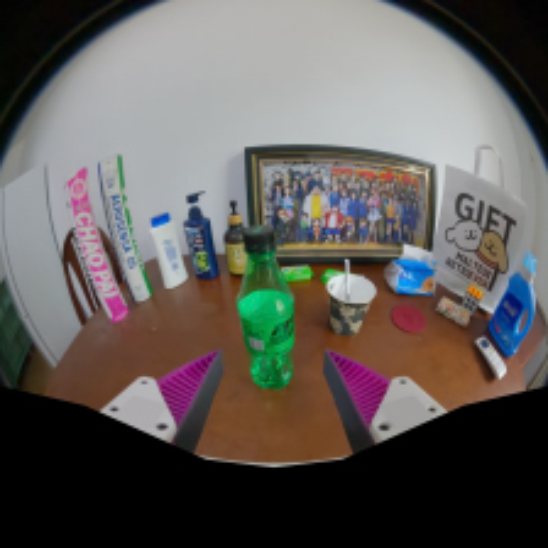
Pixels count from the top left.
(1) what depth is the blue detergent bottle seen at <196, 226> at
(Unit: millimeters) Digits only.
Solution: 517
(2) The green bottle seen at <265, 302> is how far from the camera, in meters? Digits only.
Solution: 0.216
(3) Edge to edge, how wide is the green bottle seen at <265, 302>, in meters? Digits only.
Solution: 0.057
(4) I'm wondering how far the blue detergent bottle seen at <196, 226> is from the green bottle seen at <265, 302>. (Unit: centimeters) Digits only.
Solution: 38.6
